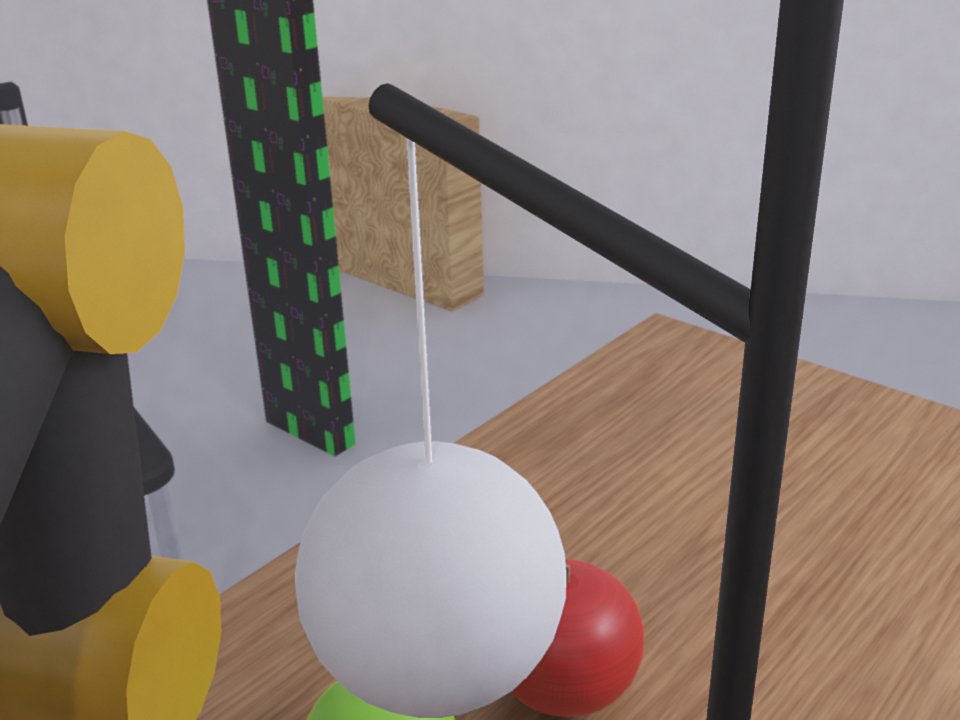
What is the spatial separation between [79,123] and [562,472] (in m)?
2.528

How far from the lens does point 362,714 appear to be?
0.505 m

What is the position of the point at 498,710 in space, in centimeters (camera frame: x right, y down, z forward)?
(1.0, 19.0, 59.5)

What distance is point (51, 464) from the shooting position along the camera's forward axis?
1.161 ft

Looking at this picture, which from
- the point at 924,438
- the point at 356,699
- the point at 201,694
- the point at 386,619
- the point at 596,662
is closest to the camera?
the point at 386,619

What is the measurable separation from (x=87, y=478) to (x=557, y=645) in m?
0.272

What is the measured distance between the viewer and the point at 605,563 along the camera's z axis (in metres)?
0.700

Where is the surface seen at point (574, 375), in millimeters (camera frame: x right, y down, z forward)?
(79, 13, 914)

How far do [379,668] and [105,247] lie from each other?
0.530 feet

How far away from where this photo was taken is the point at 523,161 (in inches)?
7.83

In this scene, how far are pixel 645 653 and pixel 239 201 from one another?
1.592 m

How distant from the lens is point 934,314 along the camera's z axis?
8.720ft

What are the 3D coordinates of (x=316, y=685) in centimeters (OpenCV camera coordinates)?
(-9.2, 18.2, 61.4)

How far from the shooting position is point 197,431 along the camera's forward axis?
7.468ft

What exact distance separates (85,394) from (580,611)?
0.294 metres

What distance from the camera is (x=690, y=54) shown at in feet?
8.376

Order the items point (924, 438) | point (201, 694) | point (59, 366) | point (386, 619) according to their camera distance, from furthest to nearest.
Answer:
point (924, 438), point (201, 694), point (59, 366), point (386, 619)

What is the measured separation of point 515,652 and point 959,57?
255.1cm

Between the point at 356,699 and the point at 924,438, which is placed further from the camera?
the point at 924,438

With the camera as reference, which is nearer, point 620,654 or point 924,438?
point 620,654

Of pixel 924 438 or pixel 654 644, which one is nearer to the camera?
pixel 654 644

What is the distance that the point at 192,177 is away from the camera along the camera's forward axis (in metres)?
2.950

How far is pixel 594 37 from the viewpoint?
8.450 ft
